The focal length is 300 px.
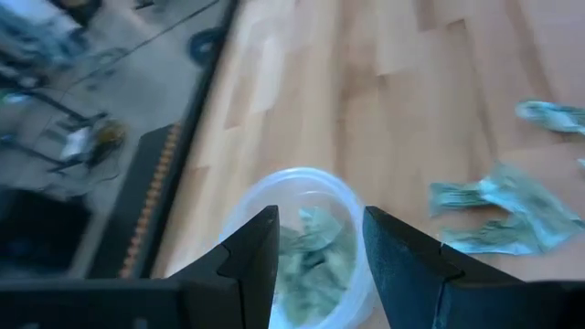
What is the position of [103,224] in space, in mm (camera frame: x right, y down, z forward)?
(-1359, 406, 2083)

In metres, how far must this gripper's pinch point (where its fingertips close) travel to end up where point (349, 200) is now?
0.06

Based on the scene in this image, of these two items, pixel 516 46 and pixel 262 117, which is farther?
pixel 262 117

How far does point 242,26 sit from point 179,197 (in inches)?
12.80

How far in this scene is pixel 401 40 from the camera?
31.6cm

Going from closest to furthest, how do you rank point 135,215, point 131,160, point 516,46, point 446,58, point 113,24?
point 516,46 → point 446,58 → point 135,215 → point 131,160 → point 113,24

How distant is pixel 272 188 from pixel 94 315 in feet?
0.55

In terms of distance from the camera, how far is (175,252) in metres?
0.35

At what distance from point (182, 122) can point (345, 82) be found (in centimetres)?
25.2

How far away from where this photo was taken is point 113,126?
106.79 inches

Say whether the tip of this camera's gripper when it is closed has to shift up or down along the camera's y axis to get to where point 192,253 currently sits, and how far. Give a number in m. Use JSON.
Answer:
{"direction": "down", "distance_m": 0.078}

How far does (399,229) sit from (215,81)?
45.9cm

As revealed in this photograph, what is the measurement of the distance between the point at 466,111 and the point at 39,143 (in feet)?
12.28

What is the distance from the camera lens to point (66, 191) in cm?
259.6

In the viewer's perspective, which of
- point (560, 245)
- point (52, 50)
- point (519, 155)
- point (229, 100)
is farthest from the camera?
point (52, 50)

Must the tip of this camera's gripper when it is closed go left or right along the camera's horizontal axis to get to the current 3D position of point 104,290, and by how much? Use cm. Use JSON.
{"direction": "left", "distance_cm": 3.3}

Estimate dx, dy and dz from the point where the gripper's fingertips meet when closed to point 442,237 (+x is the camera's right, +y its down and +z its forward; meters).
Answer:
(0.095, 0.031, 0.100)

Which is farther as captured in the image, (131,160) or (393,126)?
(131,160)

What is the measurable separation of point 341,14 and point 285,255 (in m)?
0.33

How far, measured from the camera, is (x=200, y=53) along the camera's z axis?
0.53 metres

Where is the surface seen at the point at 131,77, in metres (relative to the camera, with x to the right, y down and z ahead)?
(-1.743, -0.956, 3.121)

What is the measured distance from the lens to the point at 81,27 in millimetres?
3304

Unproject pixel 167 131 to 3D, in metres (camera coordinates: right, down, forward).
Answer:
(-0.954, -0.270, 2.209)

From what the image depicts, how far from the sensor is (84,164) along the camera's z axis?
2690mm

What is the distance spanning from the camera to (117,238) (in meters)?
1.91

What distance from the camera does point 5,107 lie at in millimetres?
2949

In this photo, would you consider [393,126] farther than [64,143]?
No
